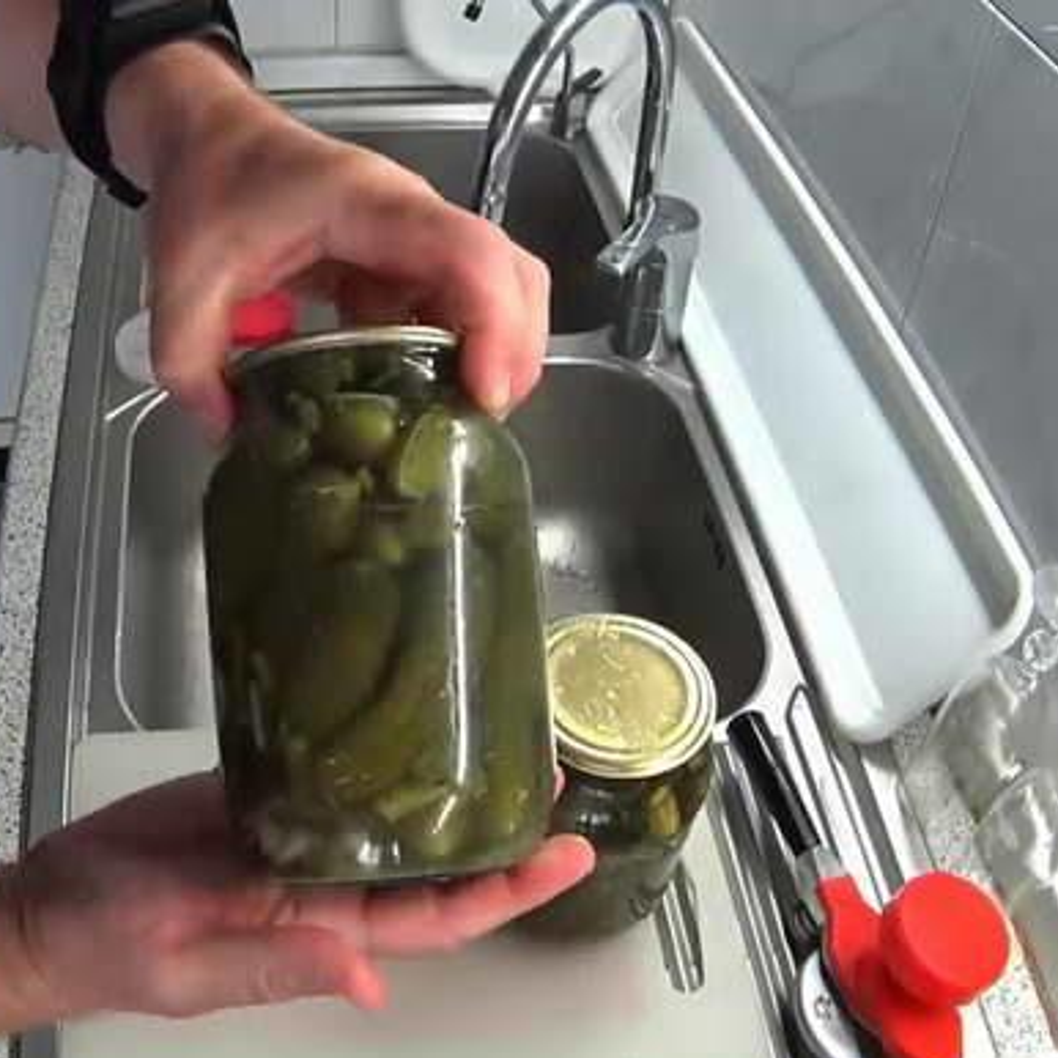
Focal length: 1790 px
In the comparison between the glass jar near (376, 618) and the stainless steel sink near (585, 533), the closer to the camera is the glass jar.
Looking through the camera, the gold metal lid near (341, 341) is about 56.7 centimeters away.
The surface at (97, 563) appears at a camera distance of 94.4 centimeters.
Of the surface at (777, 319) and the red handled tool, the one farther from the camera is the surface at (777, 319).
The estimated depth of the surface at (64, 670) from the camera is 88.7 centimeters.
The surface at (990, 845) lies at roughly 80.7 centimeters from the camera.
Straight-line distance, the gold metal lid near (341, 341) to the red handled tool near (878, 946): 35.4 centimeters.
